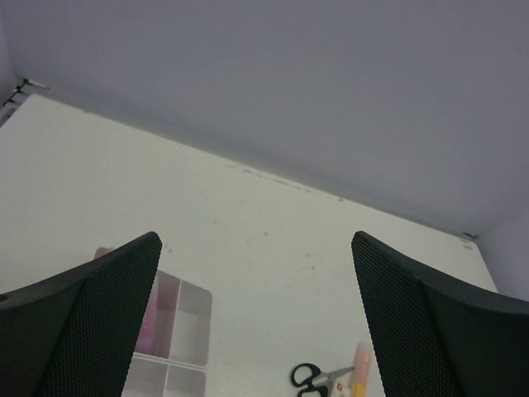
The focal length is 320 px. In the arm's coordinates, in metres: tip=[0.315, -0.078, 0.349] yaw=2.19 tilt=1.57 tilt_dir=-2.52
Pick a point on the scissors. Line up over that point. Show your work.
Scissors: pixel (320, 380)
Going straight down, the gripper lands at: (164, 378)
Offset right in the image ≈ 0.236 m
Offset up in the image ≈ 0.037 m
Image right, in the arm's axes = (cos(yaw), sin(yaw)) = (cos(2.19), sin(2.19)) = (-0.580, 0.814)
Image up, in the arm's axes = (-sin(yaw), cos(yaw)) = (-0.814, -0.580)
Move = offset right * image right + offset up * image up = 0.236 * (-0.580, 0.814) + 0.037 * (-0.814, -0.580) = (-0.167, 0.171) m
Target = tip + move = (0.315, -0.078) + (-0.167, 0.171) = (0.148, 0.093) m
Distance to move = sqrt((-0.167)^2 + 0.171^2) = 0.239 m
Lined up already (within 0.02 m)? 0.239 >= 0.02, so no
